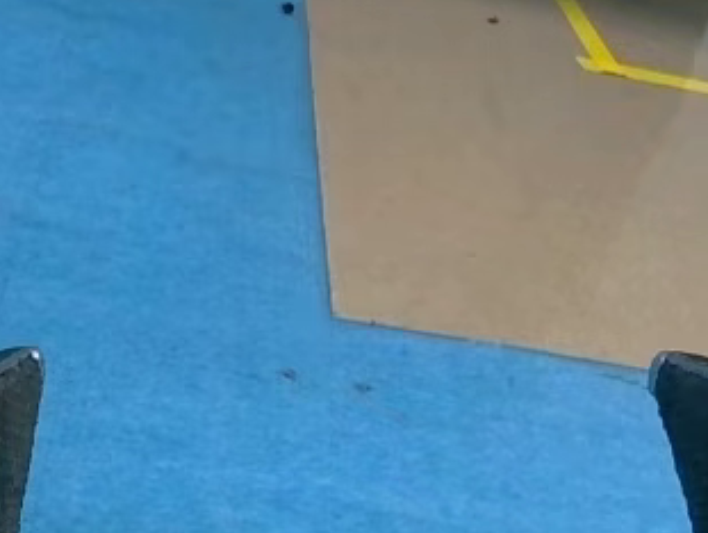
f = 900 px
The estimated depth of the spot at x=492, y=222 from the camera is 10.0 in.
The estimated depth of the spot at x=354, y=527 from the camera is 6.2 in.
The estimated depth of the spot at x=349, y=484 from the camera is 6.5 in.
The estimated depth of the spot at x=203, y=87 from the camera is 10.6 in.
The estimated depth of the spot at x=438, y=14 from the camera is 14.8 in.
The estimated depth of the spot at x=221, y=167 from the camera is 9.3 in.
